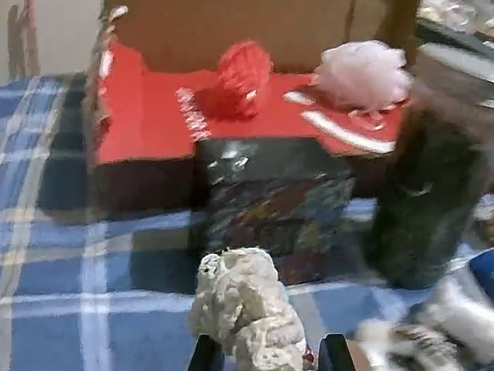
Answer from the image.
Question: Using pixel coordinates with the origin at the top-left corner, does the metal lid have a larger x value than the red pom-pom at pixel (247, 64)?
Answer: Yes

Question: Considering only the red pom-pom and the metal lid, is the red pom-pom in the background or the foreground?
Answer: The background

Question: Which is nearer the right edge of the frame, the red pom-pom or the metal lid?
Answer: The metal lid

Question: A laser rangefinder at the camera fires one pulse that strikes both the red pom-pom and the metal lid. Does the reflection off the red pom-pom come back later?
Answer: Yes

